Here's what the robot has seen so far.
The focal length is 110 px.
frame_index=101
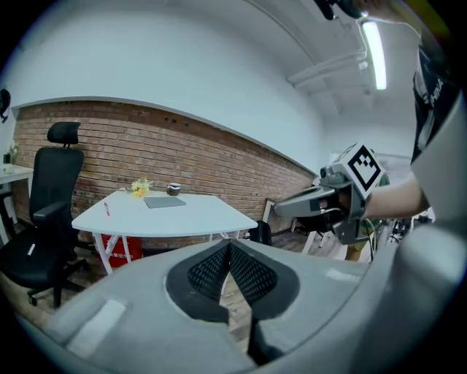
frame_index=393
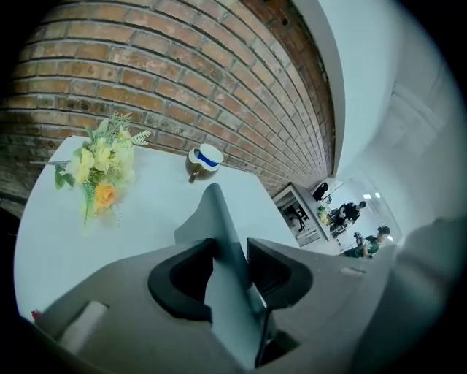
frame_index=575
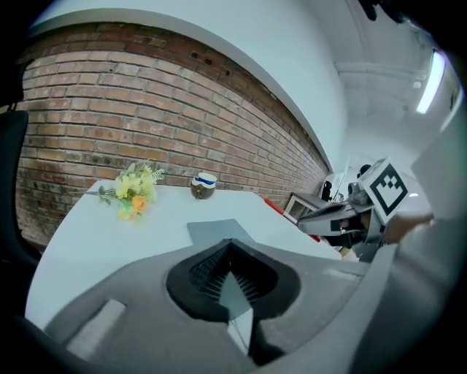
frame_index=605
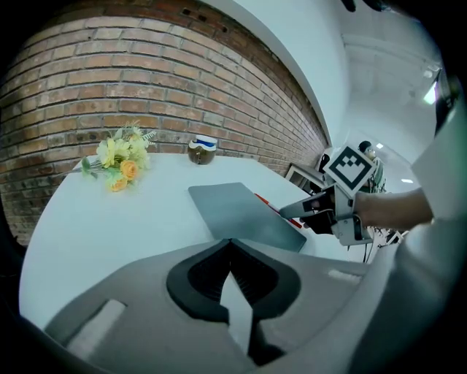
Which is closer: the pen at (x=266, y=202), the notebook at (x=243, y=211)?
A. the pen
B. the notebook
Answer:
B. the notebook
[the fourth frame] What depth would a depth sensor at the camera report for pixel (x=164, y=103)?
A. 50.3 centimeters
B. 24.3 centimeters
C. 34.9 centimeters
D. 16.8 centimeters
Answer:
C. 34.9 centimeters
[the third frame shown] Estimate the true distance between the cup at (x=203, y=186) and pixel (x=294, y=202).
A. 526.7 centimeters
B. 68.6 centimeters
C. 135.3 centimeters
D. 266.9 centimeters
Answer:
C. 135.3 centimeters
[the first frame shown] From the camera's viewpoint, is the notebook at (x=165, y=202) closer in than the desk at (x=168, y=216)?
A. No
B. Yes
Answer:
A. No
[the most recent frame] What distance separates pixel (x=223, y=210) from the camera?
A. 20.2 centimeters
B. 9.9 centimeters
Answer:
A. 20.2 centimeters
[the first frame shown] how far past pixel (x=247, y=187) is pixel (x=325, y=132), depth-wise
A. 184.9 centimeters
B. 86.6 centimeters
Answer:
B. 86.6 centimeters
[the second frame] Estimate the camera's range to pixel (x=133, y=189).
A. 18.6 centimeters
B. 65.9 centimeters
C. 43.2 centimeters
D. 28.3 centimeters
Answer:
A. 18.6 centimeters
